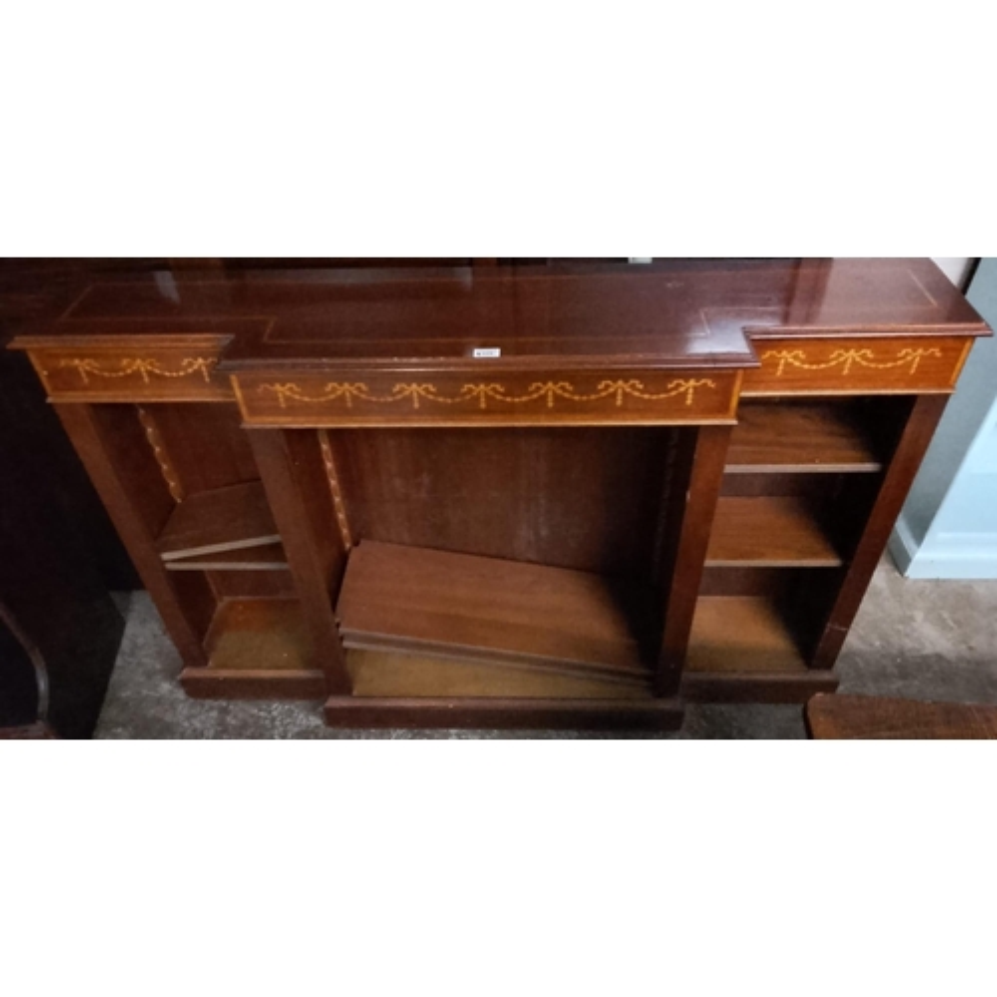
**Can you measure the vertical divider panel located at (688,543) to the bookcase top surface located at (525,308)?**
0.5 m

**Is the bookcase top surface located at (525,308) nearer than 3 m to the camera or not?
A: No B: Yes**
B

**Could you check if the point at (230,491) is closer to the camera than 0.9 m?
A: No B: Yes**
A

